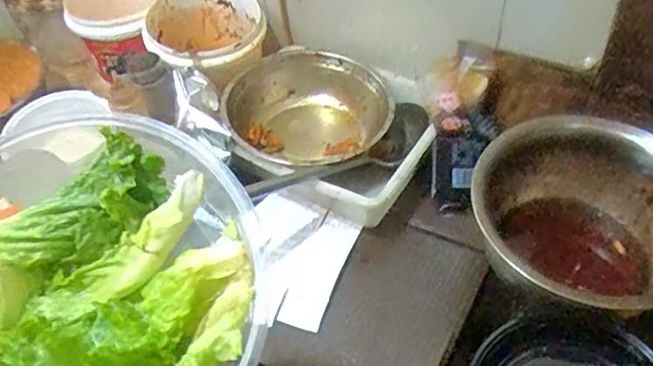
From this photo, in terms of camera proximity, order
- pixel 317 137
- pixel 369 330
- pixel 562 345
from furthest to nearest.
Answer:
pixel 317 137
pixel 369 330
pixel 562 345

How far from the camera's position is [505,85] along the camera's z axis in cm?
78.8

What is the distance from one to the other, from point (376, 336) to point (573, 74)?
423mm

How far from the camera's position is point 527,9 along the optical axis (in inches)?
30.47

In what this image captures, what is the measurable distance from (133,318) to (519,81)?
2.032 feet

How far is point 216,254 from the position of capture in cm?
36.7

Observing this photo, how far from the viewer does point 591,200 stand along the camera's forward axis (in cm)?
79.5

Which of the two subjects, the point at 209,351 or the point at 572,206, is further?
the point at 572,206

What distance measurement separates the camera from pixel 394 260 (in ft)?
2.61

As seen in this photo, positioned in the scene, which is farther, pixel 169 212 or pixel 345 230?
pixel 345 230

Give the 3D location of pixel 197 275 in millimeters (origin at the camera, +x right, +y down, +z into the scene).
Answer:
(-80, 58, 361)

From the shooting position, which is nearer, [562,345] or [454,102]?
[562,345]

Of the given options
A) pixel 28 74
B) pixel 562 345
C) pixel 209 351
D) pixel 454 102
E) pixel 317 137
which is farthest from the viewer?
pixel 28 74

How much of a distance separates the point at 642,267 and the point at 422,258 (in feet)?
0.90

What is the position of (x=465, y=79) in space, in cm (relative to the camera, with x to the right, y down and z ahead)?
(19.0, -14.1, 79.3)

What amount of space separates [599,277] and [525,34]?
340mm

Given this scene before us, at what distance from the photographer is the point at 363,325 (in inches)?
28.84

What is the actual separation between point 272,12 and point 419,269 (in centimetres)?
52.1

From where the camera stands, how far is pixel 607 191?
0.78 meters

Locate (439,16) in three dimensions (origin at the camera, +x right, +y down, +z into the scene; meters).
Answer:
(0.187, -0.277, 0.962)

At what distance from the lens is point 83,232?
38.1cm

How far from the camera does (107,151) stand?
0.38 metres

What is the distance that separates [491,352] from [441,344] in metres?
0.08
